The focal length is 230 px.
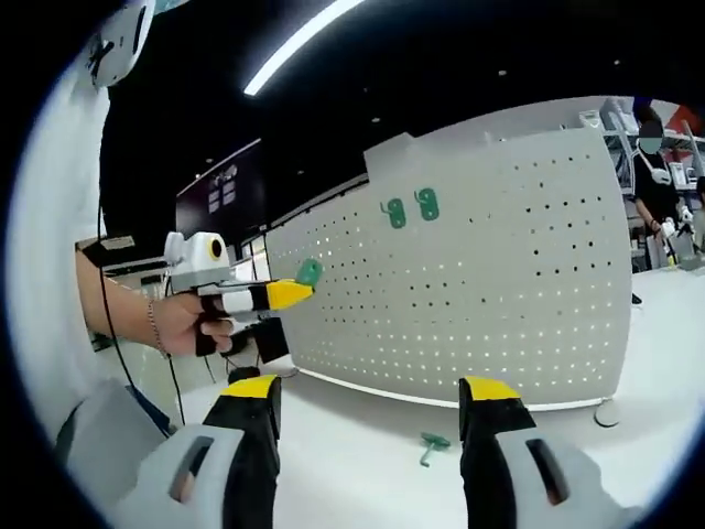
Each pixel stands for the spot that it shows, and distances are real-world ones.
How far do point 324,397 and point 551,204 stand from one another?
0.508 meters

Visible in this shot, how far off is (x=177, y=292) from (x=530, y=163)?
0.452m

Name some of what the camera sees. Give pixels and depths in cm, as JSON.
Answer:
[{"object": "white table", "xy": [364, 463], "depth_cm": 22.8}]

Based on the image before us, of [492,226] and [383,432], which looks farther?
[383,432]

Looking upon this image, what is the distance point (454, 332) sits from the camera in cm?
30.5

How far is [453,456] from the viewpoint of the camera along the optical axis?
207mm

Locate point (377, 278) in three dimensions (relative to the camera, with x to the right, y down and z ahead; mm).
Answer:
(18, 13, 373)

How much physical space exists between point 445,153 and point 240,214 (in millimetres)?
2613

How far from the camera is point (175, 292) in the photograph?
0.212 m

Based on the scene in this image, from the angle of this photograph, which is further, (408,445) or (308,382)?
(308,382)

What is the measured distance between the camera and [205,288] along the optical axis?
0.703ft

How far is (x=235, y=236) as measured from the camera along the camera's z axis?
2.416 feet

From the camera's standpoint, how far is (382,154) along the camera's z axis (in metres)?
2.968

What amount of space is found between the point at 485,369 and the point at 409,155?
9.856 feet

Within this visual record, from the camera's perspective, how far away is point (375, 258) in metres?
0.371

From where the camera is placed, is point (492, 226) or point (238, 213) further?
point (238, 213)

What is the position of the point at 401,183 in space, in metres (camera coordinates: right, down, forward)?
(0.051, -0.127, 0.322)

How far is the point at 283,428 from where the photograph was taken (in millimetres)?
323
